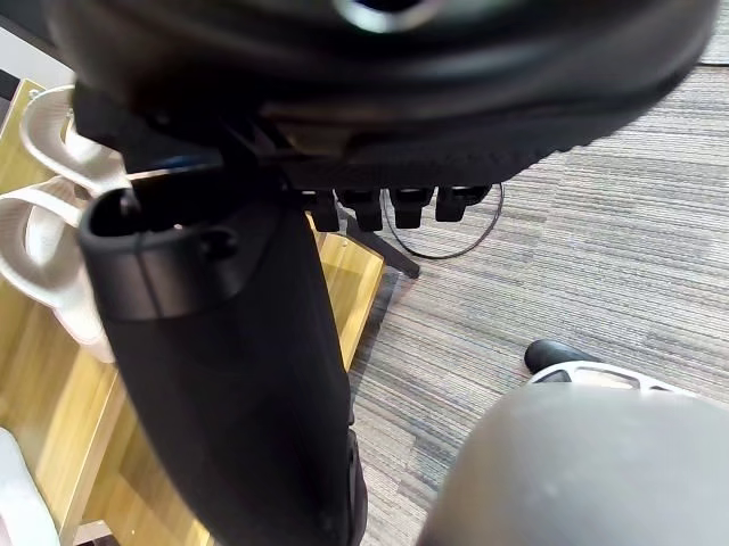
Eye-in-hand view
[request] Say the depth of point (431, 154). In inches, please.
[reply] Point (431, 154) is at a depth of 2.2 inches.
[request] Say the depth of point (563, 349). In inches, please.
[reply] Point (563, 349) is at a depth of 20.2 inches.
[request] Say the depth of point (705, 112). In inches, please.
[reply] Point (705, 112) is at a depth of 19.7 inches.
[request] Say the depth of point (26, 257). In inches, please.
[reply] Point (26, 257) is at a depth of 11.1 inches.
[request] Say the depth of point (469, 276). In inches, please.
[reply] Point (469, 276) is at a depth of 24.0 inches.
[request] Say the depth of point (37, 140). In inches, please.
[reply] Point (37, 140) is at a depth of 10.8 inches.
